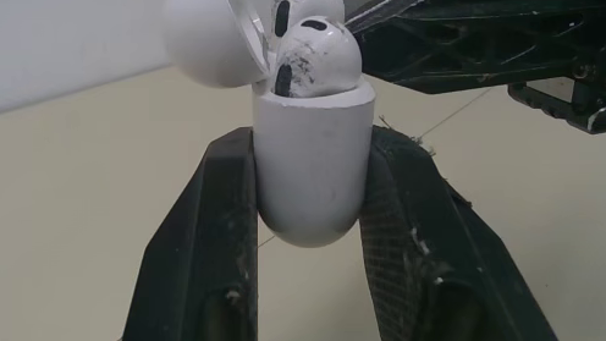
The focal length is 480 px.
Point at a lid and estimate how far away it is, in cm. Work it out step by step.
Position in the image: (213, 28)
Edges: (169, 53), (254, 10)
Size in the image = √((254 - 169)² + (53 - 10)²) = 95 px
Physical size ≈ 1.6 cm
Depth = focal length × physical size / size in the image = 480 × 1.6 / 95 = 8.1 cm
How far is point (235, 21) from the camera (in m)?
0.075
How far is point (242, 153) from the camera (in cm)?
8.0
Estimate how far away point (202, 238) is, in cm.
6.5
